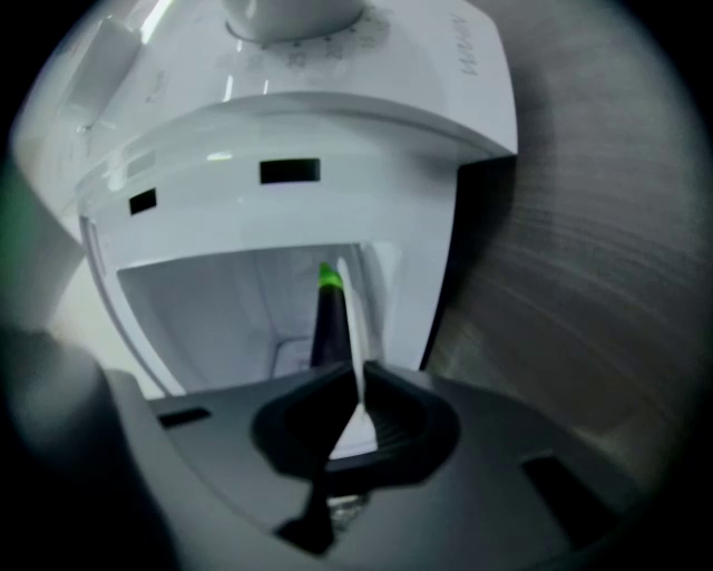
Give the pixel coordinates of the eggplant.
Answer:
(326, 321)

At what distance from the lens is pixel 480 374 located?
0.255ft

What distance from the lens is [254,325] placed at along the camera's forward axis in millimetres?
295

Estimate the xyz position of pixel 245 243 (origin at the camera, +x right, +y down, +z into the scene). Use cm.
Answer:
(-5.0, -1.7, 6.5)

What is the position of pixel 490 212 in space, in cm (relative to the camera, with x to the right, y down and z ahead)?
(6.5, -3.5, 6.7)

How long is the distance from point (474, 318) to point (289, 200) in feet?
0.364

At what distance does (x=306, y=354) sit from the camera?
0.363 m

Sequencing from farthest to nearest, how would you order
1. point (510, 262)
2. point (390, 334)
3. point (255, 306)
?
point (255, 306), point (390, 334), point (510, 262)

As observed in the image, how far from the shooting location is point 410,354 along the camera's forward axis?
124 mm

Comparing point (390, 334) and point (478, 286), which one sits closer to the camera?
point (478, 286)

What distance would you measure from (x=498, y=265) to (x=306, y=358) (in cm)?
38.7

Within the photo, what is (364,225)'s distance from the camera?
0.074 meters

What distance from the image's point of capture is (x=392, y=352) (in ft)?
0.390

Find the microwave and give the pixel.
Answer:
(301, 123)

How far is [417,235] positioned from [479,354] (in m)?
0.076

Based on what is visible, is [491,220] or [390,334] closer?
[491,220]

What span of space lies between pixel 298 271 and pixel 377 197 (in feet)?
0.927

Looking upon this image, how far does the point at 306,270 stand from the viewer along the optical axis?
32.4 centimetres

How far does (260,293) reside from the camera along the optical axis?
32.0cm
